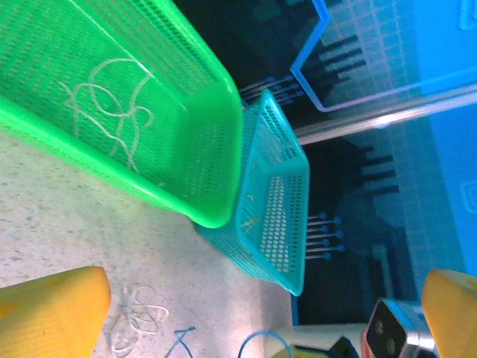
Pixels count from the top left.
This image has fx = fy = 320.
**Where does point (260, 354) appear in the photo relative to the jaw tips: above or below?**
Below.

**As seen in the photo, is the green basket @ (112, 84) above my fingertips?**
Yes.

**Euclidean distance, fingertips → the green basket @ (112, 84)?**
Roughly 41.1 centimeters.

